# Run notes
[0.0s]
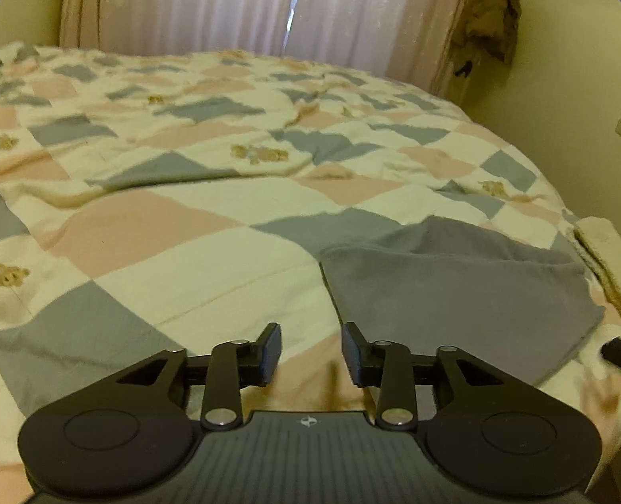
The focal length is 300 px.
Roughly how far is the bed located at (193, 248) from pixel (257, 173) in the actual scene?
That's roughly 16 centimetres.
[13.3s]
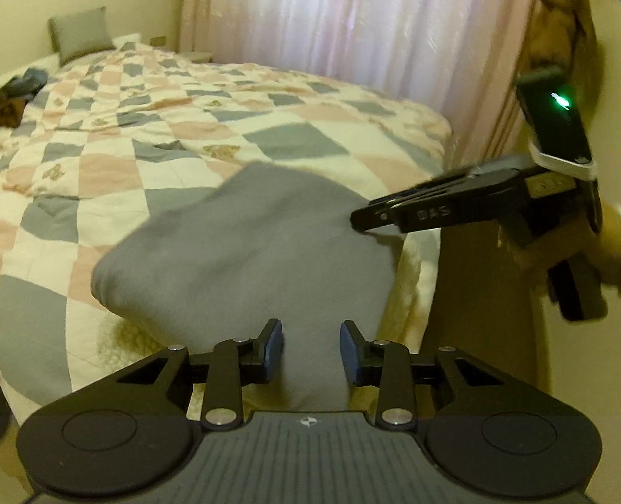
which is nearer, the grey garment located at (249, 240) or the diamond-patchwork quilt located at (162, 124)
the grey garment
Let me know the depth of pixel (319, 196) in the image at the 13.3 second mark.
It's 26 centimetres away.
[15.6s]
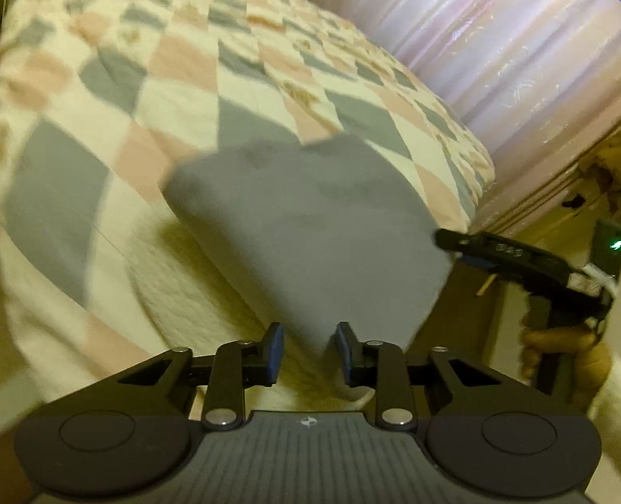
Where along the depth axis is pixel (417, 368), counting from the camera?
It's about 9 centimetres away.
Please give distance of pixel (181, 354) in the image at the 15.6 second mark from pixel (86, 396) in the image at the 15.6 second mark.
Looks like 4 centimetres.
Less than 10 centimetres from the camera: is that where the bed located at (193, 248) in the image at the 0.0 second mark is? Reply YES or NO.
NO
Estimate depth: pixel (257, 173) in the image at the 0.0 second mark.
Approximately 35 centimetres.
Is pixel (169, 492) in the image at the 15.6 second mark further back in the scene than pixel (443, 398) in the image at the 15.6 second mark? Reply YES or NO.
NO
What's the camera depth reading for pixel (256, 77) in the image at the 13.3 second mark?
111 centimetres or so.
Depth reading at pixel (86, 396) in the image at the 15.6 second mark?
Approximately 5 centimetres.
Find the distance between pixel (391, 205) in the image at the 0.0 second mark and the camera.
36 centimetres or so.
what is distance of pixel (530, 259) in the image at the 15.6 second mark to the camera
About 20 centimetres from the camera.
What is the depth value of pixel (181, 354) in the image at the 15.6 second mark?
Close to 9 centimetres.
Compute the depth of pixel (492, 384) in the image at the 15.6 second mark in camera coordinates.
Somewhere near 7 centimetres.
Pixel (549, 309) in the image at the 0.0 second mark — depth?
Around 25 centimetres.
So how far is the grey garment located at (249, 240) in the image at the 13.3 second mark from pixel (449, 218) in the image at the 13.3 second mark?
approx 14 centimetres
